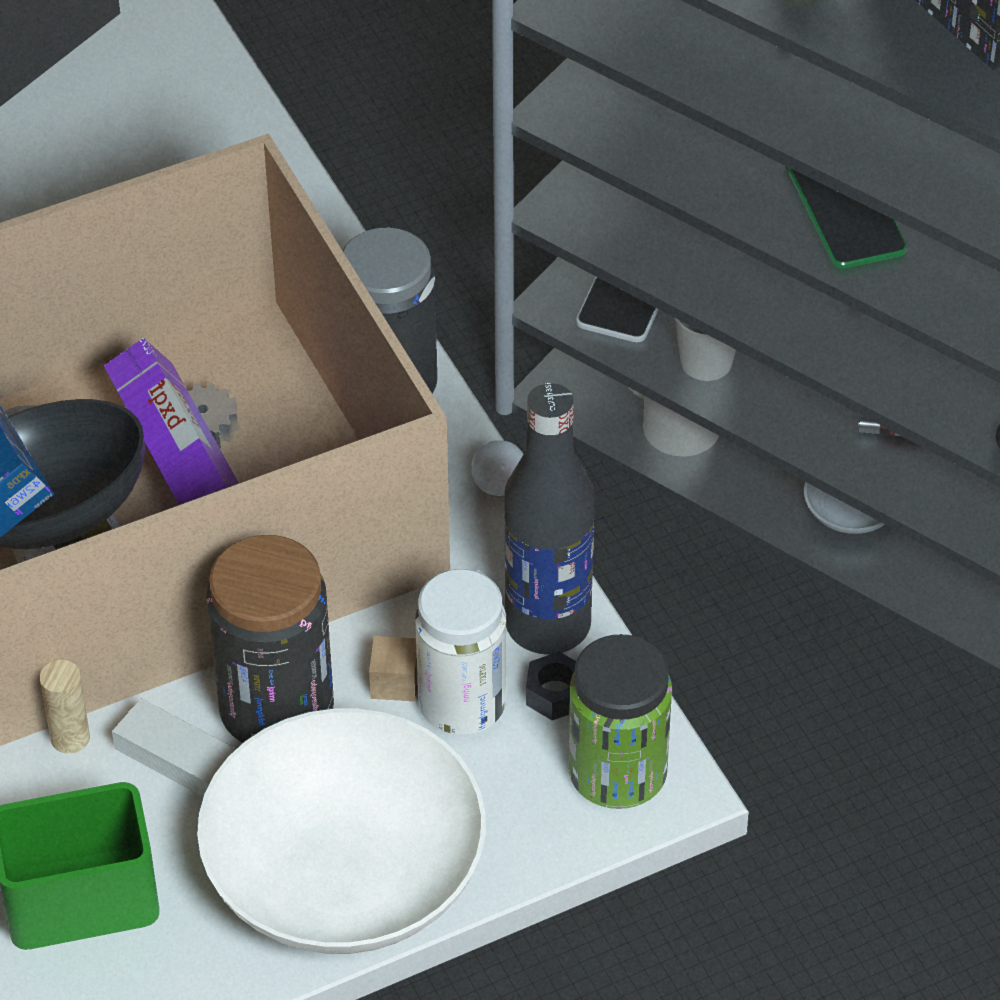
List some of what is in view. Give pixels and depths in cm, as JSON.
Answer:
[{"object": "jar", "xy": [461, 652], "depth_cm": 229.9}, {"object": "ball", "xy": [495, 466], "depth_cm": 248.0}]

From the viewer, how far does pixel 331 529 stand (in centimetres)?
236.3

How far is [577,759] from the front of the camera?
2.310m

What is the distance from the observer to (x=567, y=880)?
2.298 metres

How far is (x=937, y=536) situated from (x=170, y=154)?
3.472 feet

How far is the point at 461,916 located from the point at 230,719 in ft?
0.695

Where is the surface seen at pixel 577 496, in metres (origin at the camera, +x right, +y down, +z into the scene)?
(0.051, -0.002, 2.308)

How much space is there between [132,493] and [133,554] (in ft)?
0.741

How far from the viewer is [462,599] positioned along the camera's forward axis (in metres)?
2.303

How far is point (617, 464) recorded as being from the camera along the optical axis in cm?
372.7

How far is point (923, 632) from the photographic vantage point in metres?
3.582

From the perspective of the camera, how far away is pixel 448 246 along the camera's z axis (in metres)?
3.946

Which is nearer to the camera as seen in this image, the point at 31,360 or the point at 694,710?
the point at 31,360

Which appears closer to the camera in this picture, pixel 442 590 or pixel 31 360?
pixel 442 590

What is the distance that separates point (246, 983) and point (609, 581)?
4.700ft

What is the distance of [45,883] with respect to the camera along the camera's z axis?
2214 millimetres

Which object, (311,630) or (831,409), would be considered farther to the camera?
(831,409)

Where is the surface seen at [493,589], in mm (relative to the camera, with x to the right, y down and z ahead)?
(-4, 59, 2308)
